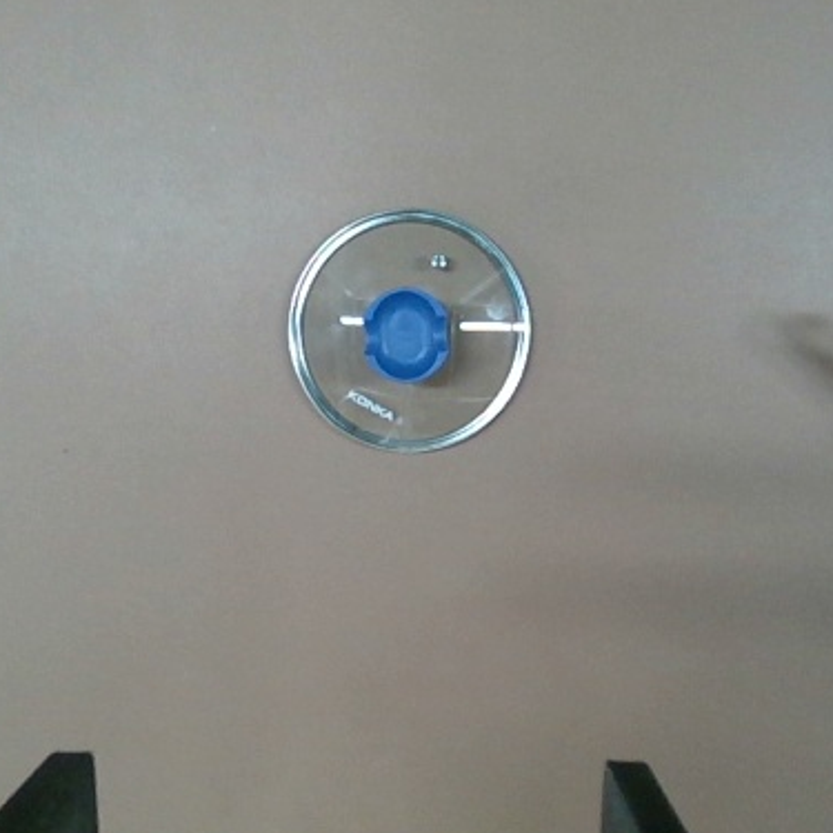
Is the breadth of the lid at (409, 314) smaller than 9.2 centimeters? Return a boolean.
false
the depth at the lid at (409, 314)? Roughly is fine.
22 inches
